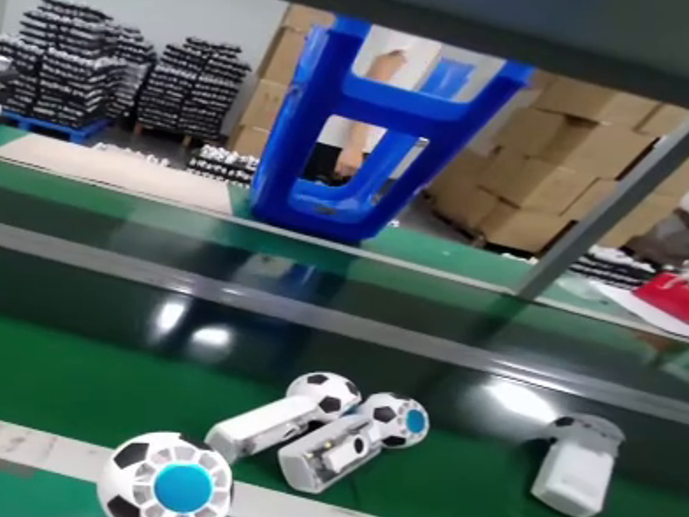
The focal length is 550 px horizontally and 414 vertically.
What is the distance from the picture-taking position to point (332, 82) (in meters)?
1.031

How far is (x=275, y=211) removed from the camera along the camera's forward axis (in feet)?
3.728

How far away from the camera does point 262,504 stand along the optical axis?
38.3 centimetres

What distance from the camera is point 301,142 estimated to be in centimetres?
109.7

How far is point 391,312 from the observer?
1.257m

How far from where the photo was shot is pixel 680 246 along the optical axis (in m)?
8.056

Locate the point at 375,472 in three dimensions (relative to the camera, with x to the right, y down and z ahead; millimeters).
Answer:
(30, 258, 517)

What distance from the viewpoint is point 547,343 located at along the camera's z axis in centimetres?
136.0

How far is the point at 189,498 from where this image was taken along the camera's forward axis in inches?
8.60

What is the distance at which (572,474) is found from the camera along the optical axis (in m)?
0.577

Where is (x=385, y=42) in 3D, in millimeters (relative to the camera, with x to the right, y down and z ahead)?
(83, -855, 1963)
